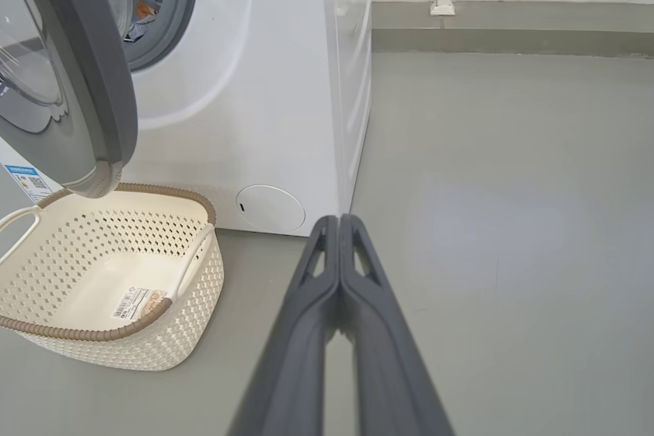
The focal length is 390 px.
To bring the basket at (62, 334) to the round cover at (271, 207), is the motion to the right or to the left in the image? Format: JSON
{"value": "right"}

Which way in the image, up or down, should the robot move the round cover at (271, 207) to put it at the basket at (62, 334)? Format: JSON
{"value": "down"}

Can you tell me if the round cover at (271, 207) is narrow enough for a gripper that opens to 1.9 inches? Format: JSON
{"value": false}

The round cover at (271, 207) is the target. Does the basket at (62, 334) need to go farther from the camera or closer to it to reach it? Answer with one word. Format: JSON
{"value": "farther"}

